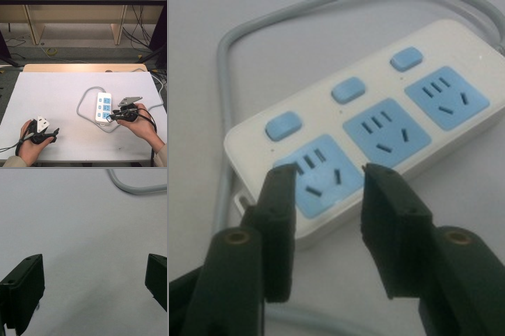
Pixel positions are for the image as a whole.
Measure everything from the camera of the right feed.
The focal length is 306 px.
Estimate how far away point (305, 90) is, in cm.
17.2
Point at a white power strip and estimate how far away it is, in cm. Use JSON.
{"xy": [378, 132], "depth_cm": 15.7}
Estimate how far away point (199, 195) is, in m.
0.177
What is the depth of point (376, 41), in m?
0.229
